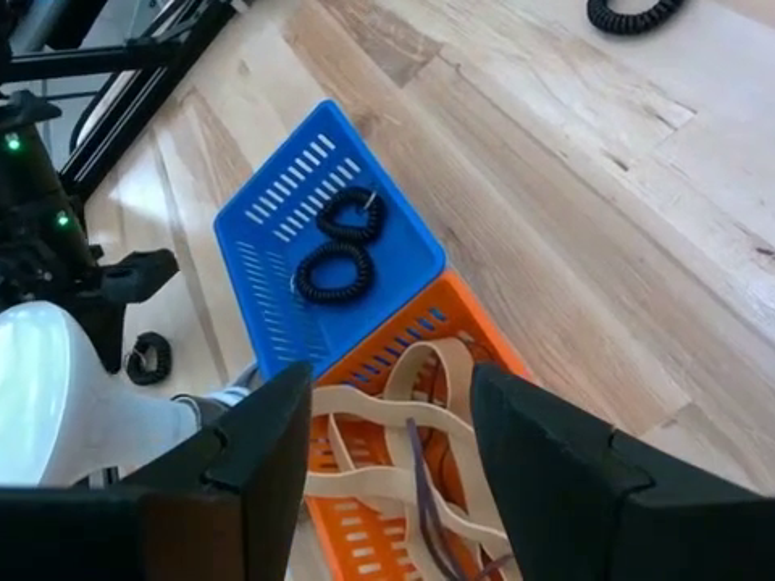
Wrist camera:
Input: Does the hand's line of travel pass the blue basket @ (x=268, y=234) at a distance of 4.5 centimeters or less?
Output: No
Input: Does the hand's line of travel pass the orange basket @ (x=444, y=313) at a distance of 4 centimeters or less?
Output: No
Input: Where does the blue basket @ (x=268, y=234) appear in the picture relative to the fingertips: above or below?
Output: In the picture, the blue basket @ (x=268, y=234) is above the fingertips.
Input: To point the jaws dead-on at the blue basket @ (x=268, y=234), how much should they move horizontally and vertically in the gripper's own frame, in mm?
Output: The gripper should go 64 millimeters to the left and 34 millimeters down.
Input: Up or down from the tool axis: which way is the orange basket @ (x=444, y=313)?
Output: Shift down.
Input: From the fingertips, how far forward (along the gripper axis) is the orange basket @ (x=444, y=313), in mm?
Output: The orange basket @ (x=444, y=313): 129 millimeters.
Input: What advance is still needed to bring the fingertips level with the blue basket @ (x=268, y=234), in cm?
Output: About 26.0 centimeters along the axis.
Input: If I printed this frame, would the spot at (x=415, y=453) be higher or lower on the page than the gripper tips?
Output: The spot at (x=415, y=453) is lower in the frame.
